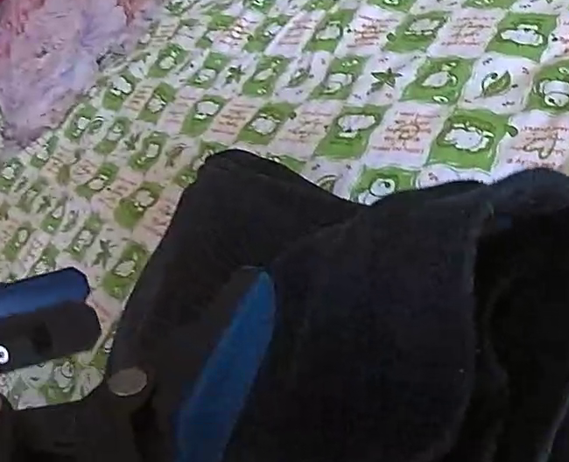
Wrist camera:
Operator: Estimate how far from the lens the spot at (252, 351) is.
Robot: around 0.102m
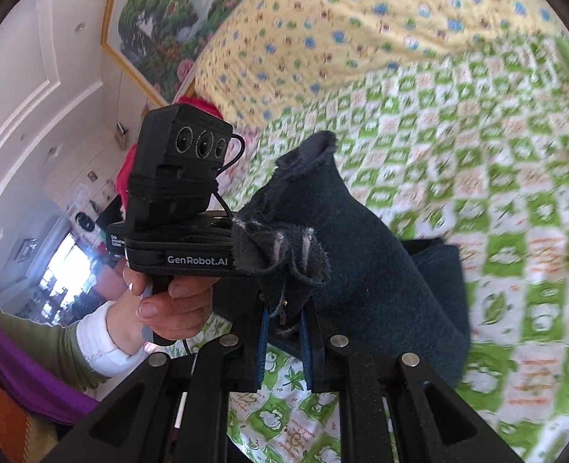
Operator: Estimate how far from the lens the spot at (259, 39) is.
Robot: around 0.477m
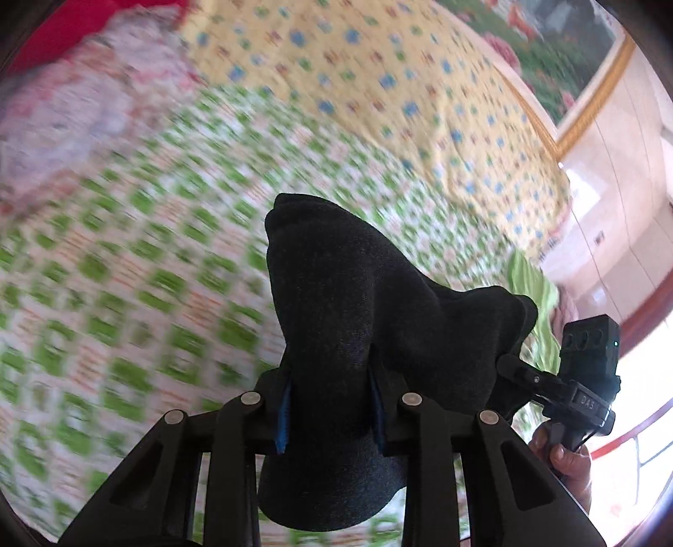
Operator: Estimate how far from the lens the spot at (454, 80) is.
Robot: around 0.393m
